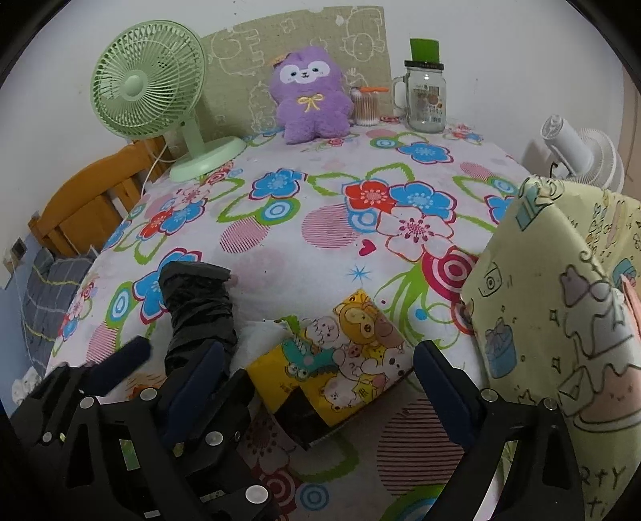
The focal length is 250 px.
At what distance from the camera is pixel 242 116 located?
457mm

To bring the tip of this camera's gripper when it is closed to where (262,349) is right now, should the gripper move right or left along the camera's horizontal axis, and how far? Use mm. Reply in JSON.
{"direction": "left", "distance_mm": 32}

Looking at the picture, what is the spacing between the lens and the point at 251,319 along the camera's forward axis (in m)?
0.17

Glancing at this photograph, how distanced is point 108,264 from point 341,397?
0.35m

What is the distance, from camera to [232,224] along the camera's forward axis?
251mm

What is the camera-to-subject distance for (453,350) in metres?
0.13

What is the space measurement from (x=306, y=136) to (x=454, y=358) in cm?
39.4

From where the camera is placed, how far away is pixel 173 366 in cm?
10.9

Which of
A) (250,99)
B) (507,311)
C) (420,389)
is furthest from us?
(250,99)

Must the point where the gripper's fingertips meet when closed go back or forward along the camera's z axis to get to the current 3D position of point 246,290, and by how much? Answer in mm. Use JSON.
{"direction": "forward", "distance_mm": 57}

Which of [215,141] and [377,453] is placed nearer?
[377,453]

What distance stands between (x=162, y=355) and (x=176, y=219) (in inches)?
8.07

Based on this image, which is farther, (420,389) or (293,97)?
(293,97)

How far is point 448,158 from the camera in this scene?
286mm

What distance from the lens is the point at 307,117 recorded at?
1.157 ft

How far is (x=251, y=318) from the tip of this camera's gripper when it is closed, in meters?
0.06

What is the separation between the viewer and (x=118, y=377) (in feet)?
0.34

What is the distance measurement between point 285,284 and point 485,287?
0.442 ft

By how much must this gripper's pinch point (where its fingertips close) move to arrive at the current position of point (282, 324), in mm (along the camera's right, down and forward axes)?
(-24, -5, 24)

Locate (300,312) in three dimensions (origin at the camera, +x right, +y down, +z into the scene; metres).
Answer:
(-0.012, 0.025, 0.166)

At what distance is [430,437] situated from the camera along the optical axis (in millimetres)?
99

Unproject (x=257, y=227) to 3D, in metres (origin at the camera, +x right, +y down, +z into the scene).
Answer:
(-0.061, -0.047, 0.237)

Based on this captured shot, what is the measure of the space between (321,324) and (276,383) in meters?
0.04

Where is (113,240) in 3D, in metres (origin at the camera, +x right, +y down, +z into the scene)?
(-0.343, -0.058, 0.304)

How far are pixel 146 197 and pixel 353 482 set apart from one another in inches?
20.98

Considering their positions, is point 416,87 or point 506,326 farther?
point 416,87

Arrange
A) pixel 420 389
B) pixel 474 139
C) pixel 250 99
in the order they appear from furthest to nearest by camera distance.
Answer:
1. pixel 250 99
2. pixel 474 139
3. pixel 420 389
